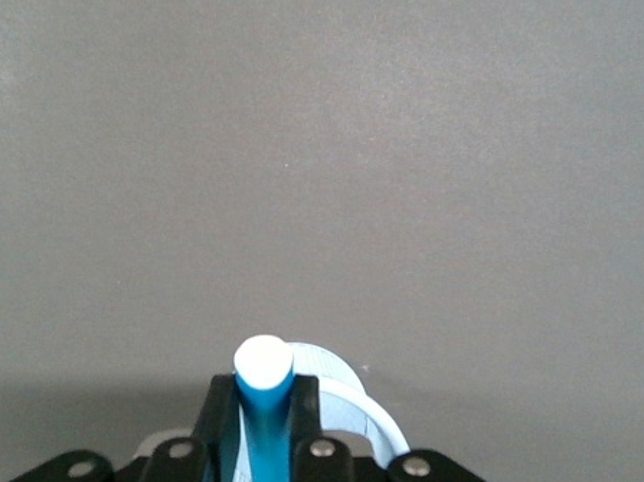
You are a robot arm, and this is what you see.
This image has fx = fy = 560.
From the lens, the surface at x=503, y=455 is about 0.308 m away.
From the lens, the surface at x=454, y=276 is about 0.306 m away.
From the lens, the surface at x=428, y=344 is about 0.305 m away.
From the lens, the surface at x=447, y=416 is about 0.306 m away.
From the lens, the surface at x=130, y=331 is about 0.291 m away.
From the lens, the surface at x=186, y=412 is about 0.294 m away.
